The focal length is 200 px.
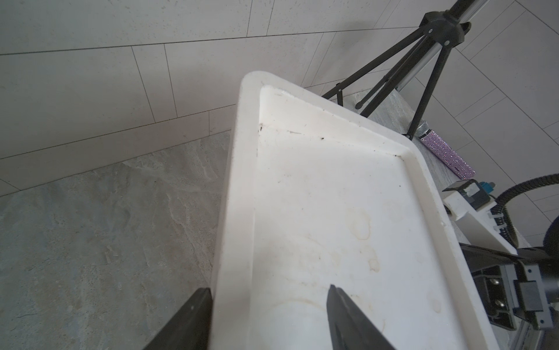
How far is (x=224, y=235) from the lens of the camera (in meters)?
0.089

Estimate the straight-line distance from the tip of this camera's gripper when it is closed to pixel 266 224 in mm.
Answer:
37

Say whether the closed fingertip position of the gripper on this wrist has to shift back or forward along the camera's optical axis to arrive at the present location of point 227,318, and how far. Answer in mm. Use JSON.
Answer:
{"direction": "back", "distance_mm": 21}

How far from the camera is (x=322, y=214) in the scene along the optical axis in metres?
0.137

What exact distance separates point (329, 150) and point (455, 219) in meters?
0.212

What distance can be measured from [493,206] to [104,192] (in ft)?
1.871

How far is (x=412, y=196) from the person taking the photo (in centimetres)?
18.7

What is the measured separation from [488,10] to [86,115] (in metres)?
0.984

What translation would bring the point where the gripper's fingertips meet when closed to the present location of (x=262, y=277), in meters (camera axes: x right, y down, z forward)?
(-0.005, -0.003, 0.010)

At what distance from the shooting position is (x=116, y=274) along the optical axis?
11.32 inches

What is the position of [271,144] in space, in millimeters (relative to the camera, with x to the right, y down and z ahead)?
(-1, -28, 149)

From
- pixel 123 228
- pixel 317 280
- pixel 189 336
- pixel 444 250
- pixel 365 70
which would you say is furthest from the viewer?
pixel 365 70

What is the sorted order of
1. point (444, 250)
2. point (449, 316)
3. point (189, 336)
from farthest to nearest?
point (444, 250), point (449, 316), point (189, 336)

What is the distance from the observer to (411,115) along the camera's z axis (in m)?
0.708

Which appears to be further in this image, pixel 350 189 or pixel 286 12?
pixel 286 12

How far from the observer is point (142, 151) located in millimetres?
366

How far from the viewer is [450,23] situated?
289mm

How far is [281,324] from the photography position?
10.0cm

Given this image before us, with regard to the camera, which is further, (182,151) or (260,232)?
(182,151)

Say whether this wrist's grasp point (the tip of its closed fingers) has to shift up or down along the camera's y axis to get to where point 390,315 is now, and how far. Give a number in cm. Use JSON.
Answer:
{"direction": "down", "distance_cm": 2.9}

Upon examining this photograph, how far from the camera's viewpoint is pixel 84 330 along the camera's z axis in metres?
0.254

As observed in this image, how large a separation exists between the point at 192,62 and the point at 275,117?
0.219 m

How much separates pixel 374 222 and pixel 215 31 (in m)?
0.304

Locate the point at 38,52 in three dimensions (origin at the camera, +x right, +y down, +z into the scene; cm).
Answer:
(-23.5, -12.5, 19.7)

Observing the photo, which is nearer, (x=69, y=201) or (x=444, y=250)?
(x=444, y=250)

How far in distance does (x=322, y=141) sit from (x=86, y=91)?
0.968ft

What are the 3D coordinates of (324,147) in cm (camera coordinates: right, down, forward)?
(4.6, -2.9, 16.9)
